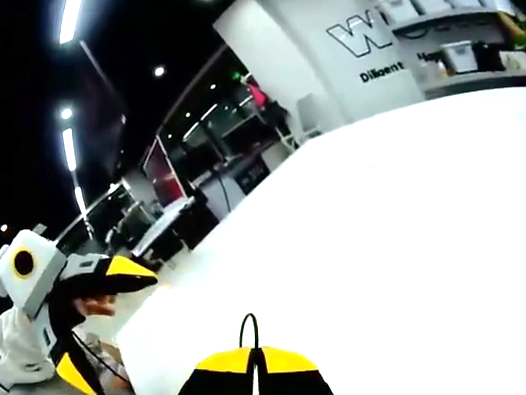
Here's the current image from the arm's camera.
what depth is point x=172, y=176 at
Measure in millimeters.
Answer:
I'd estimate 707 millimeters.
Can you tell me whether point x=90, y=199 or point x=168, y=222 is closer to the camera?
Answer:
point x=168, y=222
